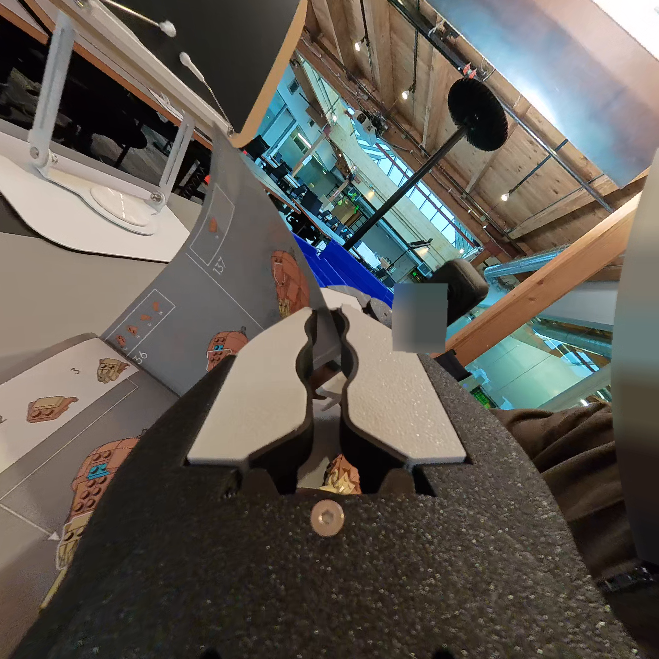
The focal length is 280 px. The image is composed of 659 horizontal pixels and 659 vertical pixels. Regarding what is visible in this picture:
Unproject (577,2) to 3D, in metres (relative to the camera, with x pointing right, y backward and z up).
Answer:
(1.491, -1.665, 1.966)

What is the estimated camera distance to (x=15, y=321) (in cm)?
17.9

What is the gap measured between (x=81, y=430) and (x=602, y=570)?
0.409 metres

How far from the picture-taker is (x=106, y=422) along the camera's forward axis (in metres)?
0.155

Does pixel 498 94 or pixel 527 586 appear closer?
pixel 527 586

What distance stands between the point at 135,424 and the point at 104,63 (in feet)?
5.661

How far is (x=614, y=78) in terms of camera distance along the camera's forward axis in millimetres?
1655

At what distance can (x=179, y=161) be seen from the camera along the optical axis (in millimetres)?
396

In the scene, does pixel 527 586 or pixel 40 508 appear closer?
pixel 527 586

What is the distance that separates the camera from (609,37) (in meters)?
1.639

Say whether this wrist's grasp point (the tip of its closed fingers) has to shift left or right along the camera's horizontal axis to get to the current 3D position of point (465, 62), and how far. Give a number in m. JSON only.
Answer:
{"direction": "right", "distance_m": 1.540}

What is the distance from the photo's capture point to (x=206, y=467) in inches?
2.44

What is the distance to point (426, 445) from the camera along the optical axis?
6.6 cm

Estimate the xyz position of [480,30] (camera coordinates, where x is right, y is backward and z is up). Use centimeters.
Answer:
(98.4, -180.8, 195.4)

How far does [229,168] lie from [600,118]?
8.541 feet

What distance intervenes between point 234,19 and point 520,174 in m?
5.339

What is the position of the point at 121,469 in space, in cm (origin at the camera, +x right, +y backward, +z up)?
(-4.6, -6.2, -3.1)

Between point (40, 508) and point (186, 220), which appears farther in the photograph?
point (186, 220)

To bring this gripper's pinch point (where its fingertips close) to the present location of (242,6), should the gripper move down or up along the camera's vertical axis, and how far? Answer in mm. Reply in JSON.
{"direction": "up", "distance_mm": 373}

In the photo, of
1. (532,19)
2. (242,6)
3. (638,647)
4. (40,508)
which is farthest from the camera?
(532,19)

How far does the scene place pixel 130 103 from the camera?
1.478m

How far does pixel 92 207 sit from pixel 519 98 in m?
4.192

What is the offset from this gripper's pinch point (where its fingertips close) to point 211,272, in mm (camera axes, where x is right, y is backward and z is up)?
(-69, -21, 25)

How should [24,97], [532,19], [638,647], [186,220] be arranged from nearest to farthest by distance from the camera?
1. [638,647]
2. [186,220]
3. [24,97]
4. [532,19]

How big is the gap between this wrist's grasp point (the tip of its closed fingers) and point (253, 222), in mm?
61

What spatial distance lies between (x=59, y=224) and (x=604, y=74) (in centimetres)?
277.5

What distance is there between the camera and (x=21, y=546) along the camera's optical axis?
0.115 meters
